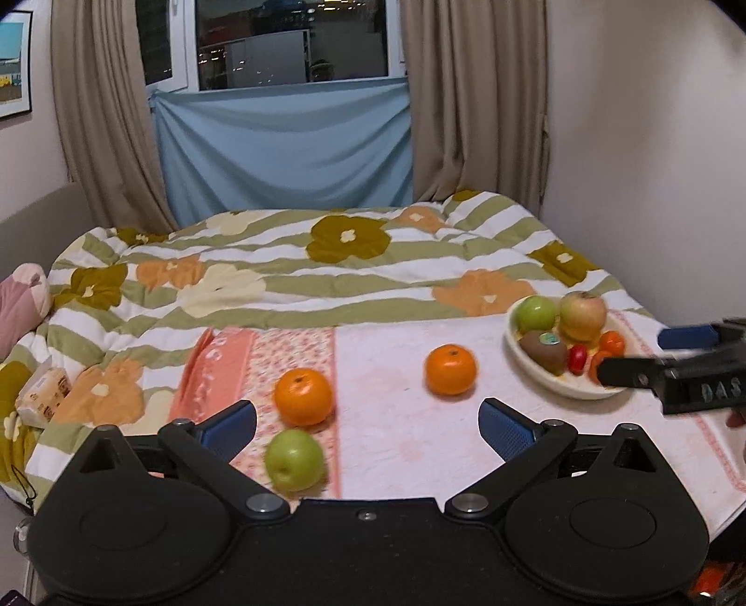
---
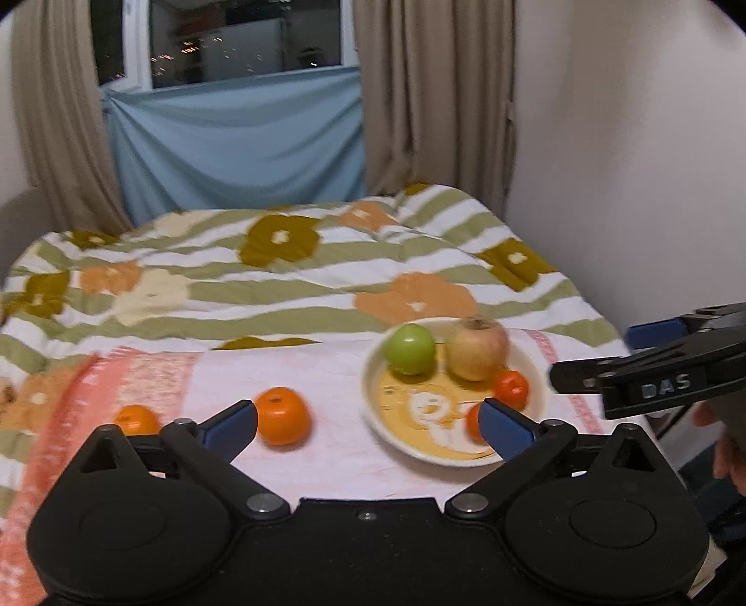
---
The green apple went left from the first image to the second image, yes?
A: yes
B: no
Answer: B
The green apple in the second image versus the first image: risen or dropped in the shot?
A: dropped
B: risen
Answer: B
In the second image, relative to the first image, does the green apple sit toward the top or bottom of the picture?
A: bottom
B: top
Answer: B
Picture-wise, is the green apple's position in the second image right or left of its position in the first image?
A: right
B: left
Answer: A
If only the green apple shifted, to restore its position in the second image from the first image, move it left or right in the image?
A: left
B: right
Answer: B
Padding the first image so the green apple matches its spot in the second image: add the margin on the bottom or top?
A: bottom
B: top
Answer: A
